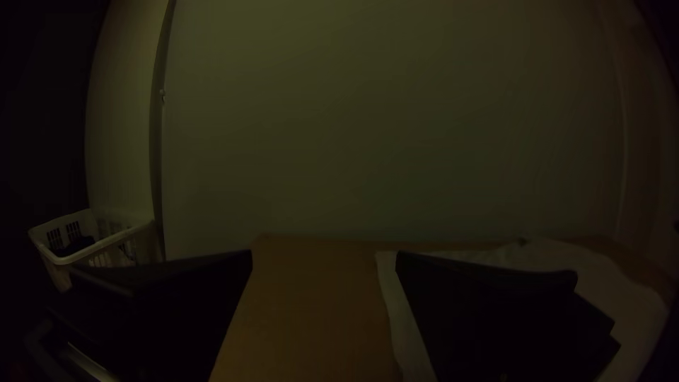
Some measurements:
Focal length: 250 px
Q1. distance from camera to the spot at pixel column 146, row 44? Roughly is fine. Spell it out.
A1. fifty-three centimetres

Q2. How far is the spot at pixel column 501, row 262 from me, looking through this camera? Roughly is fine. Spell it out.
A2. thirty-nine centimetres

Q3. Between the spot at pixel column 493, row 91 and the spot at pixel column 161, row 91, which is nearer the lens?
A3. the spot at pixel column 493, row 91

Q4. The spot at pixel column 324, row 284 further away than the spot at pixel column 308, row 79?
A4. no

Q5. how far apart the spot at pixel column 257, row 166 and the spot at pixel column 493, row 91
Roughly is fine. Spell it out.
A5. sixty-four centimetres

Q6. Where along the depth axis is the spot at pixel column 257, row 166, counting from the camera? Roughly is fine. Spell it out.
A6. fifty-eight centimetres

